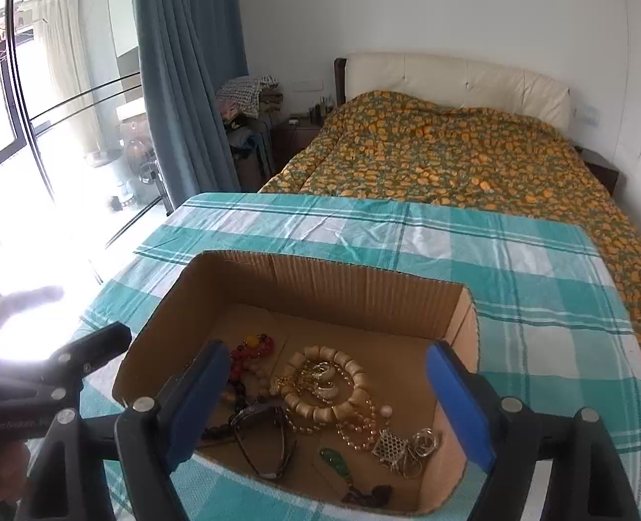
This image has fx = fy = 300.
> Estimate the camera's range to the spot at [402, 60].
Approximately 1.625m.
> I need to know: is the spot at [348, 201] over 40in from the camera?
No.
